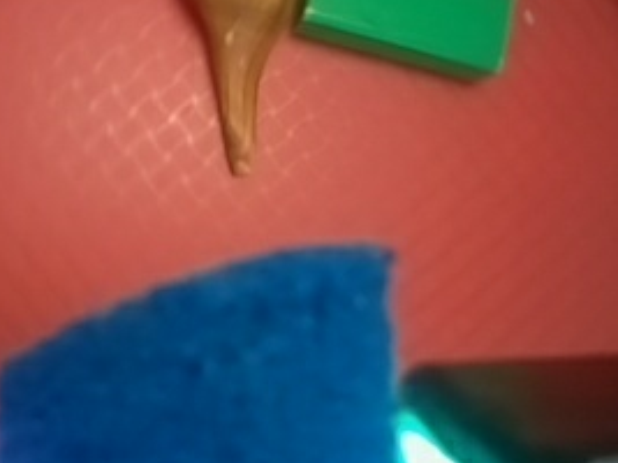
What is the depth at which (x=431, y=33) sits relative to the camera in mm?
222

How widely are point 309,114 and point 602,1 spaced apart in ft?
0.339

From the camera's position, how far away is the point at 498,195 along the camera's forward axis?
0.241m

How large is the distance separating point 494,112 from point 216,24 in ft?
0.298

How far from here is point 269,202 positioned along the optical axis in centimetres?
22.4

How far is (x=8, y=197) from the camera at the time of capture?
0.675 ft

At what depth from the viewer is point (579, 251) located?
0.813ft

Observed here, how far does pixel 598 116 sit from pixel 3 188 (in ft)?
0.599

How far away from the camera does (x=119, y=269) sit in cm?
21.3

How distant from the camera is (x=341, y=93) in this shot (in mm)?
229

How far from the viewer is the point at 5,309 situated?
0.675ft

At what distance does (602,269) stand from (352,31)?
4.29 inches

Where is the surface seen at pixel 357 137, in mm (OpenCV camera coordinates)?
(15, -28, 230)

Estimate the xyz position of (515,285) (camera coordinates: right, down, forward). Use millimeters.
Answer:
(63, 17, 242)

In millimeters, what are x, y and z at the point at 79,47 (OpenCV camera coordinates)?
(-64, -53, 210)

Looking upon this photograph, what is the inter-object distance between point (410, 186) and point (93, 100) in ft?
0.317

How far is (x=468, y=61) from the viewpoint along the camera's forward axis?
0.226 metres
